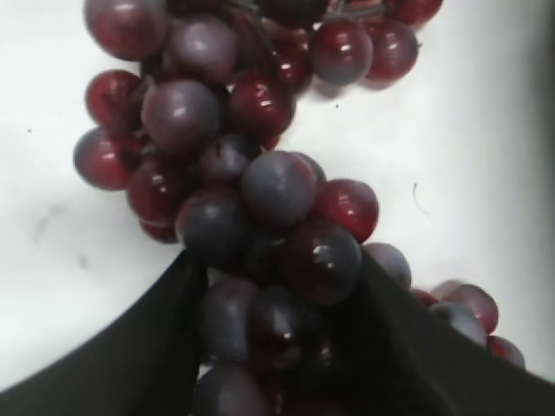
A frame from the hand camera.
<question>Is the gap between the camera and point (537,50) smaller than 30 cm?</question>
<answer>yes</answer>
<question>Is the gap between the camera and point (67,244) smaller than 30 cm?</question>
<answer>yes</answer>
<question>Is the gap between the camera and point (294,289) smaller than 6 cm?</question>
<answer>no</answer>
<question>Is the gap between the camera and point (524,207) smaller than 6.5 cm?</question>
<answer>no</answer>
<question>Is the gap between the camera and point (199,167) smaller than 20 cm?</question>
<answer>yes</answer>
<question>Is the gap between the camera and point (131,29) smaller than 7 cm?</question>
<answer>no</answer>
<question>So how far away from us is point (440,382) in this picture? Roughly is fine. Tell me briefly.</question>
<answer>The camera is separated from point (440,382) by 6 cm.</answer>
